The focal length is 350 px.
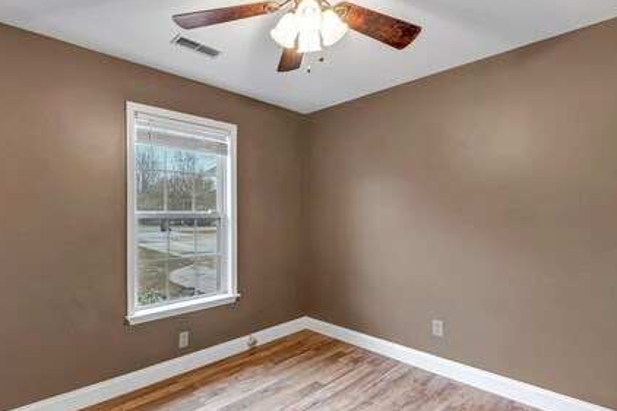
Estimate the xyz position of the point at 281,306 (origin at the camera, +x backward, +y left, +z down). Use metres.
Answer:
(-3.61, 0.31, 1.07)

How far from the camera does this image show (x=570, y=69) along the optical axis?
244cm

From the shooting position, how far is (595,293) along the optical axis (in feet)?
7.69

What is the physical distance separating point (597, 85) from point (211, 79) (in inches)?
106

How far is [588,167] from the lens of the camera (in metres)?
2.38

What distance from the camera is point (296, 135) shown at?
153 inches

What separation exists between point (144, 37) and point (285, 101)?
1.59 m

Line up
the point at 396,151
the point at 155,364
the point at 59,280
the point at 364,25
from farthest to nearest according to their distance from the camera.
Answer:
1. the point at 396,151
2. the point at 155,364
3. the point at 59,280
4. the point at 364,25

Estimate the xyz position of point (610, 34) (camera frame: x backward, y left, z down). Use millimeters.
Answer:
(-2320, -1795, -1025)

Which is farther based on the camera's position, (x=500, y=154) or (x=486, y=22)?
(x=500, y=154)

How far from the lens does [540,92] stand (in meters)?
2.55

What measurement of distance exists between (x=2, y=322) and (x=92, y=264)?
0.59 meters

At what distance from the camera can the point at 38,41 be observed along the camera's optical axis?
82.2 inches

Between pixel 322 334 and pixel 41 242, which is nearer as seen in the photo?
pixel 41 242

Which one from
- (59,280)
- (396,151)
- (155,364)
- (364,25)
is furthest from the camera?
(396,151)

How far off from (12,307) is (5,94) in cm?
130

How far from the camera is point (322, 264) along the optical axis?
3787 mm

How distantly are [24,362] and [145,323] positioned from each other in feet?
2.51

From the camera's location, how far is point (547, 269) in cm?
251

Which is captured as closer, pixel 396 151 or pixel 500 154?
pixel 500 154

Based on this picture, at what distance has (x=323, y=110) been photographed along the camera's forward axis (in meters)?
3.82

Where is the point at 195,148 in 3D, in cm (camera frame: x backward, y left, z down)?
(-293, 100, -49)

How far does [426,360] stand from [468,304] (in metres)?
0.61
